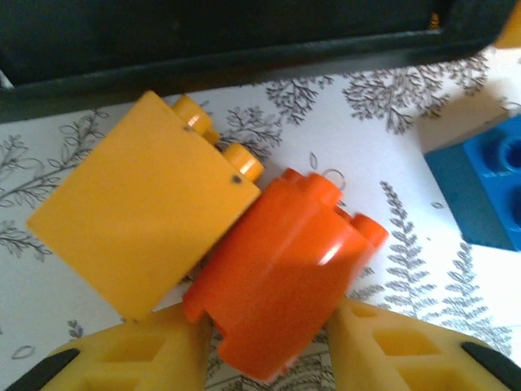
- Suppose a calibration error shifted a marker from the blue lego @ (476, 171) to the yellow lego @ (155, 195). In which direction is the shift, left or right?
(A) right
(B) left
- (B) left
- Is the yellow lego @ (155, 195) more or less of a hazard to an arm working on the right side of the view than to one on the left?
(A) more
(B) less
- (B) less
